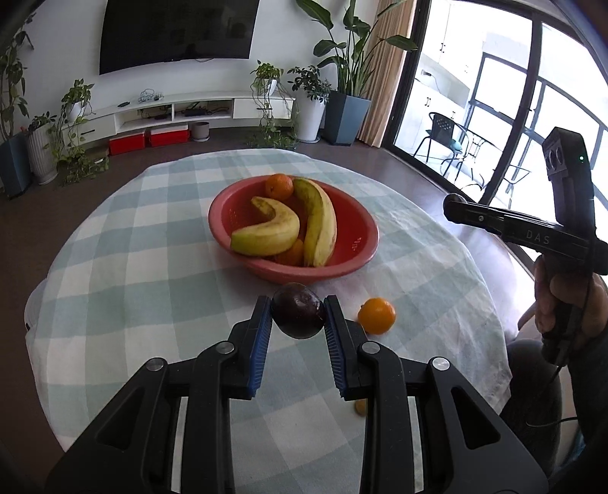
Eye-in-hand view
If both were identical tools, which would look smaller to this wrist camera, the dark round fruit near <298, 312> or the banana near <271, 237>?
the banana

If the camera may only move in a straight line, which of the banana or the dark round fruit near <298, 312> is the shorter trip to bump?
the dark round fruit

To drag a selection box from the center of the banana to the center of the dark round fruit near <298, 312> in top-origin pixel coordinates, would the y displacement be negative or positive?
positive

